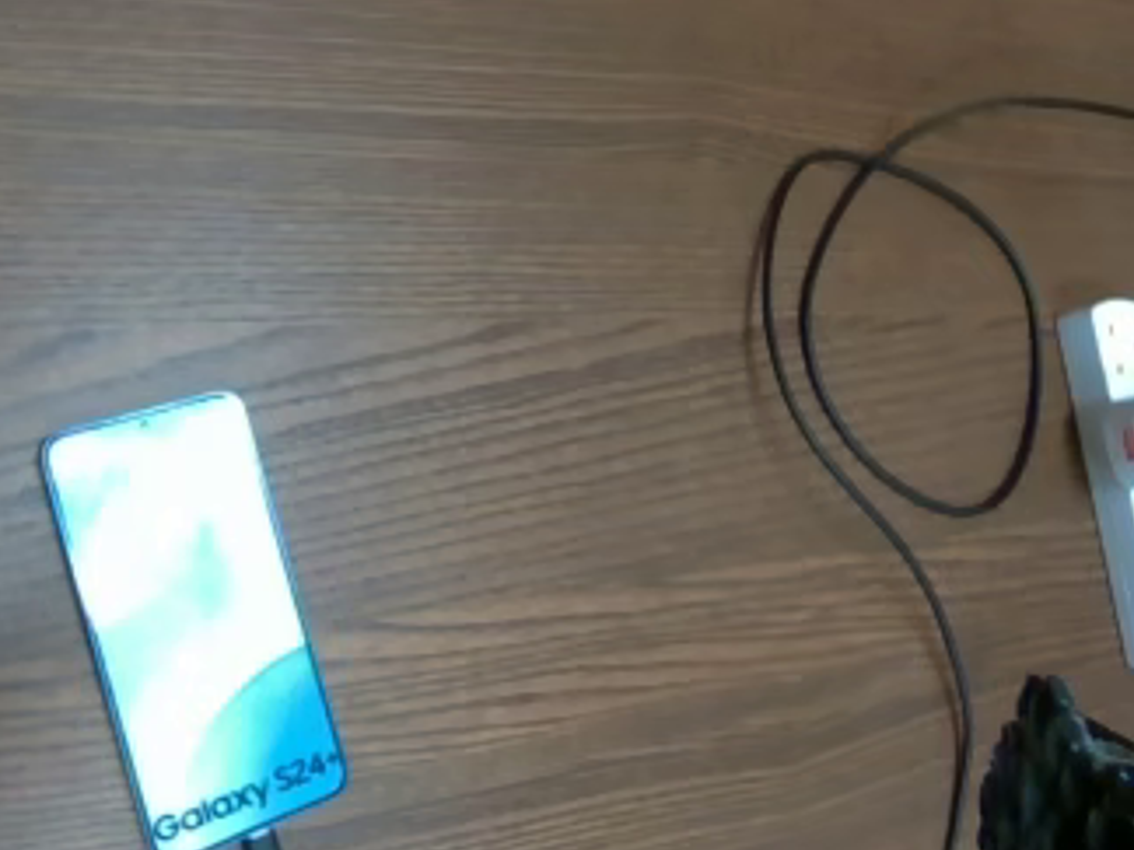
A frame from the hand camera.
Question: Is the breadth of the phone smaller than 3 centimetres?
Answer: nope

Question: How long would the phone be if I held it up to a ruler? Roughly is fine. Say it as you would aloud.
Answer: sixteen centimetres

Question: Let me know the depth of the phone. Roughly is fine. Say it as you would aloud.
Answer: forty-two centimetres

